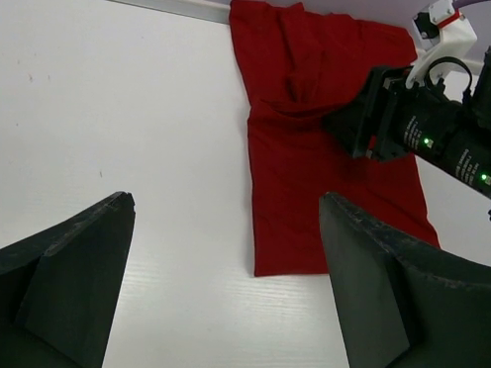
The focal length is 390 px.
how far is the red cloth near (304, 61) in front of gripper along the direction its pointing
Around 355 mm to go.
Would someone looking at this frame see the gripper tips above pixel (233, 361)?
Yes.
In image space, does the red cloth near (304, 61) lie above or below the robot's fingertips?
In the picture, the red cloth near (304, 61) is above the robot's fingertips.
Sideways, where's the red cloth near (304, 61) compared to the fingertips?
My estimate is 93 mm to the right.
